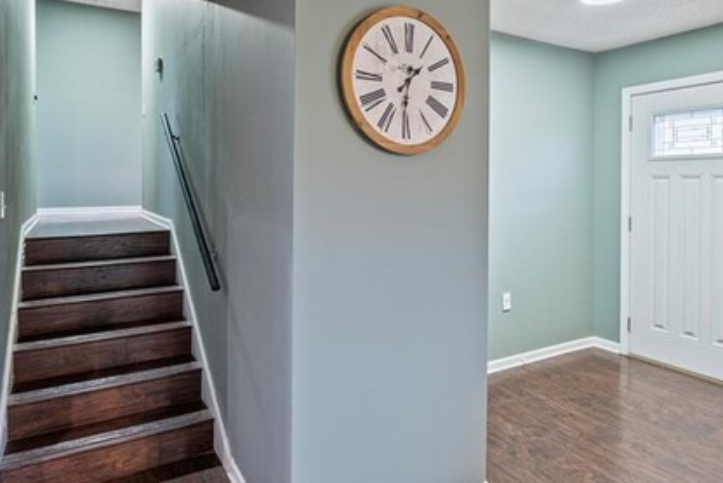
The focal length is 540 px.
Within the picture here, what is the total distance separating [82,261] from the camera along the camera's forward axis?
357 centimetres

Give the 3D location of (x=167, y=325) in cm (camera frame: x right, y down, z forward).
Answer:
(-109, 47, 318)

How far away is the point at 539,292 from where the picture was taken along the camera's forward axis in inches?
155

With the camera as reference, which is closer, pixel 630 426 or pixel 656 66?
pixel 630 426

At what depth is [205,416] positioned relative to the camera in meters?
2.82

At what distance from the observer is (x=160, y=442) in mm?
2688

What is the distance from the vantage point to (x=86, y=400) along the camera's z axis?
2724mm

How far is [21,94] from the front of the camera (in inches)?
135

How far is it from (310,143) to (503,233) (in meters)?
2.27

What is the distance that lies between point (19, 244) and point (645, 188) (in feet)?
13.5

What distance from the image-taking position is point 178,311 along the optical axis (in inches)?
133

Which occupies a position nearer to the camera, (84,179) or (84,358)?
(84,358)

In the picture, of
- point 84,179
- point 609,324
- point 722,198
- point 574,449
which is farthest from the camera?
point 84,179

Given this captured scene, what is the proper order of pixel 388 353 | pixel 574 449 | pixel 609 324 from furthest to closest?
pixel 609 324, pixel 574 449, pixel 388 353

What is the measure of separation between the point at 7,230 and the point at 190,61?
1395 mm

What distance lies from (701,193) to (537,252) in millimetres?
1131

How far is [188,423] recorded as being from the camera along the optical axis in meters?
2.76

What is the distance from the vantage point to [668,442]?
2722mm

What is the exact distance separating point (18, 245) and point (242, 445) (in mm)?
1914

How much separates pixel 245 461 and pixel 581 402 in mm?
1966

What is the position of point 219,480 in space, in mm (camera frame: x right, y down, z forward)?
(-628, 1061, 2567)

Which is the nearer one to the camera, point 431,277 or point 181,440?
point 431,277

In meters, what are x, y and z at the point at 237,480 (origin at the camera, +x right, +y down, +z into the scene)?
(-0.53, 1.03, 2.48)
